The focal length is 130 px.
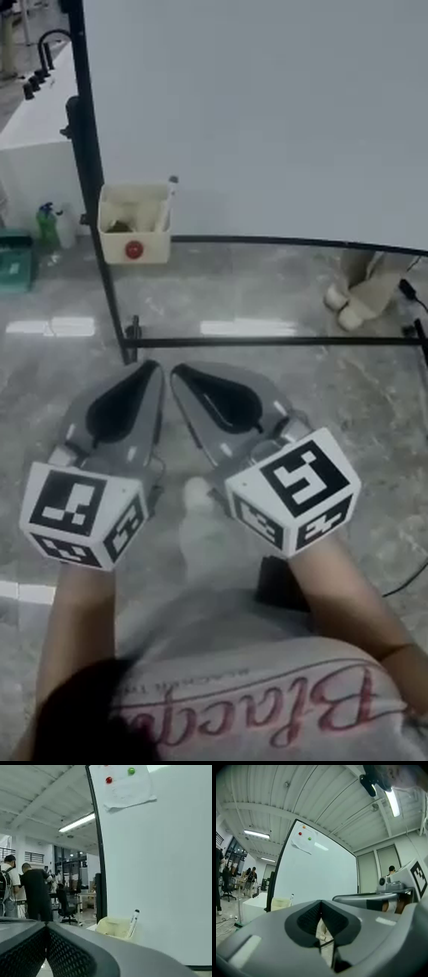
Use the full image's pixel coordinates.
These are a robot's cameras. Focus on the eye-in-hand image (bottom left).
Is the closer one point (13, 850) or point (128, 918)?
point (128, 918)

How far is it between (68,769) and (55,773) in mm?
202

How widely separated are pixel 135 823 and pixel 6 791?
2.372m

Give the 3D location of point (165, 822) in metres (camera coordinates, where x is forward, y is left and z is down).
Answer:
(0.403, -0.191, -0.143)

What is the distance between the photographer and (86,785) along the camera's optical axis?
78.99 inches

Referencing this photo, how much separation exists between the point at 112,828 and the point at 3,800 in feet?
8.281

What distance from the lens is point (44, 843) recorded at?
3217mm

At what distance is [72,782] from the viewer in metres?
1.608

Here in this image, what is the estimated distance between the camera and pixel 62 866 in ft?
11.081

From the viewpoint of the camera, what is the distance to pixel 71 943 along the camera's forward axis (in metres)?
0.078

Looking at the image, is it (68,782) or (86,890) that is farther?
(86,890)

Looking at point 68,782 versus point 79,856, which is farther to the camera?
point 79,856

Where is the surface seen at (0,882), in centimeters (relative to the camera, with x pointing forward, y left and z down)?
(108.8, 115.8, 14.8)

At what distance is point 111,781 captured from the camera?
1.559 feet

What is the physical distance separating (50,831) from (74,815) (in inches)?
34.47

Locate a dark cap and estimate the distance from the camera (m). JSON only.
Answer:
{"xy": [137, 911], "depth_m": 0.404}

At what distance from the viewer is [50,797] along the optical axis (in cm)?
183.1

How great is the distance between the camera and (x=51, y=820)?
2.880 m
